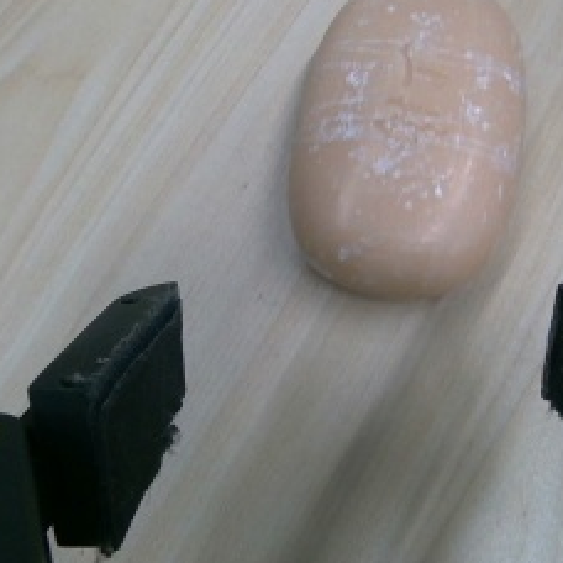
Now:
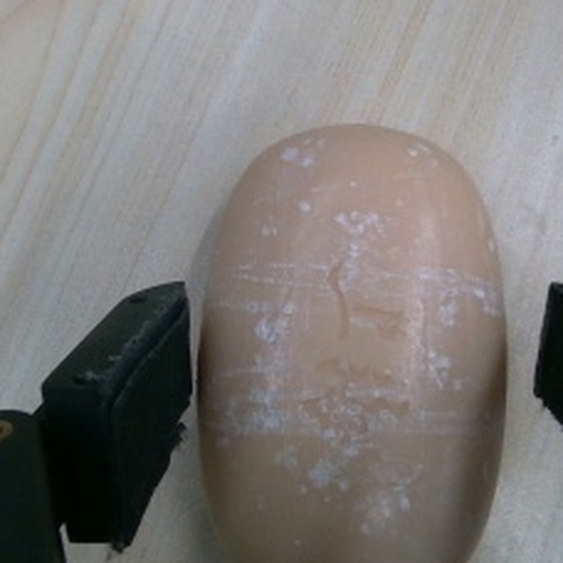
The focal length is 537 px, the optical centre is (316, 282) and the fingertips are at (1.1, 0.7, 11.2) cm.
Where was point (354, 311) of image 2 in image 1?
[417, 70]
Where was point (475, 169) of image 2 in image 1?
[515, 17]
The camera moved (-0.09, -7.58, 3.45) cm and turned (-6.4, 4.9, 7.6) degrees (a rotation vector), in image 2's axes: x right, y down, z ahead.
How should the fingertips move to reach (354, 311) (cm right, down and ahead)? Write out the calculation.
Match in image 1: (417, 70)
Lens distortion: small
With the camera's turn undone = (417, 70) rotated by (6.4, -4.9, -7.6) degrees = (340, -9)
Shift in y = -9 − 311 = -320 px
Pixels from centre = -9 − 282 = -291 px
Depth = (focal length × move down − pixels from centre × move ahead) ÷ shift = (537 × (-7.58) − (-291) × 3.45) ÷ (-320) = (-4070.46 − (-1003.95)) ÷ (-320) = -3066.51 ÷ (-320) = 9.6 cm
Right of the camera = (x − centre x) × depth ÷ focal length = (354 − 316) × 9.6 ÷ 537 = 0.7 cm
Down from the camera = (y − centre y) × depth ÷ focal length = (311 − 282) × 9.6 ÷ 537 = 0.5 cm
Offset = (right, down, depth) − fingertips = (0.7, 0.5, 9.6) − (1.1, 0.7, 11.2) = (-0.4, -0.2, -1.6) cm
Is that point where the fingertips would close? yes
